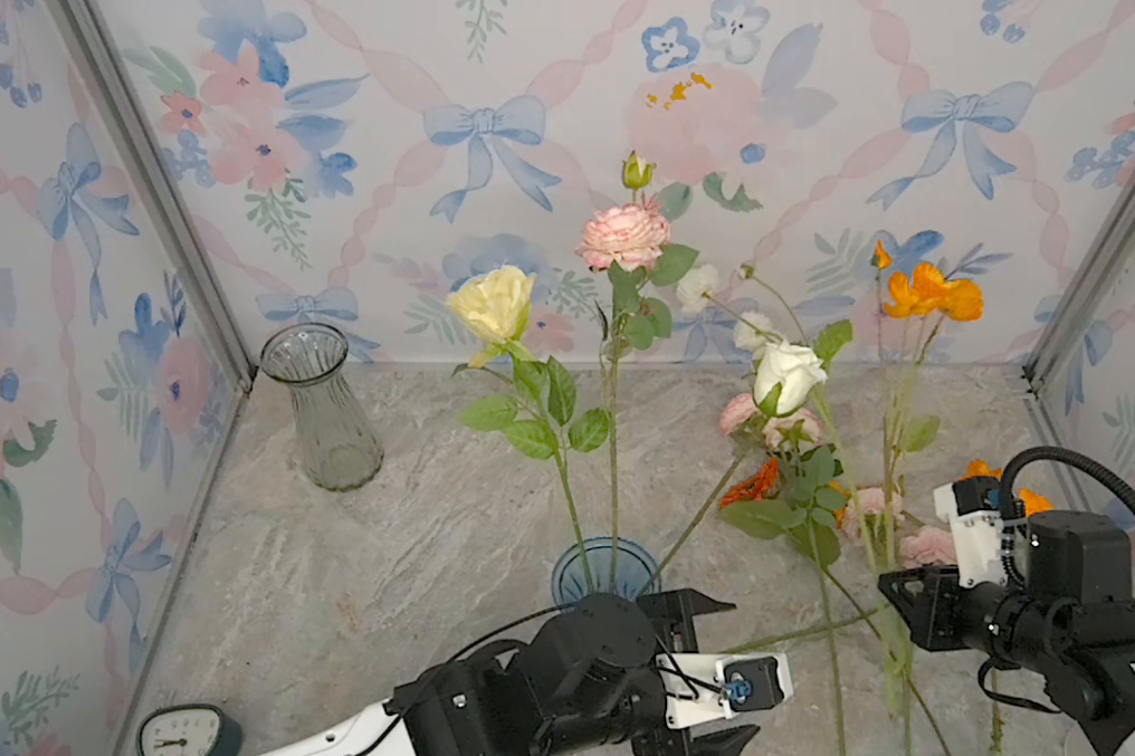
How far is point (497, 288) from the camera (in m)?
0.662
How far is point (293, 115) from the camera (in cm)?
96.3
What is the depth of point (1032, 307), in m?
1.190
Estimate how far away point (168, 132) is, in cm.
97.6
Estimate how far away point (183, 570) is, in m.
1.073
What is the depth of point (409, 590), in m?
1.001
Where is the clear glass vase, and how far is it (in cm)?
(312, 359), 100.0 cm
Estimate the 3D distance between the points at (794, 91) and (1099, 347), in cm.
57.3
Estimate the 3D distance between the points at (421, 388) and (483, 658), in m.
0.721
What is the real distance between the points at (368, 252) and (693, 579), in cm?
60.7
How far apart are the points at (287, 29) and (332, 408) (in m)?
0.415
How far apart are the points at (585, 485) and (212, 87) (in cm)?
63.7
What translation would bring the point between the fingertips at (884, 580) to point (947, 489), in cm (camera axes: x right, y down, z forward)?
2.9, -8.9, -7.5
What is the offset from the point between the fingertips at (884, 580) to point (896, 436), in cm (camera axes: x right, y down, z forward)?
2.8, -13.8, 4.4
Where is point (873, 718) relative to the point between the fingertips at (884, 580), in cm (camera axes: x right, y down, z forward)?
2.6, 16.6, 10.9
